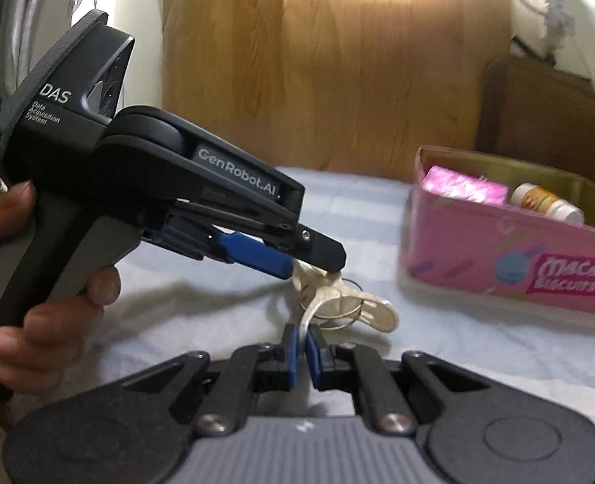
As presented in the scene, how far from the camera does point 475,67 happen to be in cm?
37.9

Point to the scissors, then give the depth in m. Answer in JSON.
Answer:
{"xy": [338, 302], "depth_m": 0.136}

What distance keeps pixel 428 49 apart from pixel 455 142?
0.553 feet

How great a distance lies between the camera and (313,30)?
45.0cm

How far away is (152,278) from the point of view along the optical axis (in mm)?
220

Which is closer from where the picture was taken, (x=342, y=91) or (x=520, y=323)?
(x=520, y=323)

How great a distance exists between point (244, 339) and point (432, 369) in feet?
0.386

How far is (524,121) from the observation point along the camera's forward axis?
36.9 cm

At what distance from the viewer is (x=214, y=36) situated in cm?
52.8

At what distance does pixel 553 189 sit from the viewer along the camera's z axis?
0.354 m

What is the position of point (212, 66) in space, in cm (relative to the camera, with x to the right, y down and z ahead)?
(-18.4, -38.3, 56.2)

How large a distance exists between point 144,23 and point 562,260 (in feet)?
3.145

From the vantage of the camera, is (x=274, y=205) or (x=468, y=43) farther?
(x=468, y=43)

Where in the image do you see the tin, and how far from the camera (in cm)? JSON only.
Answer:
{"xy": [504, 260], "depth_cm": 18.1}

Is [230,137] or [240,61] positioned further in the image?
[230,137]

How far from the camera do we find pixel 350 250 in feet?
0.837

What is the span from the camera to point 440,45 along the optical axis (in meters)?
0.385

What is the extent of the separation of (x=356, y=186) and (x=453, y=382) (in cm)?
40.2

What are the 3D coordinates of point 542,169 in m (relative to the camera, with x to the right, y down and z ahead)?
(0.388, -0.124, 0.355)
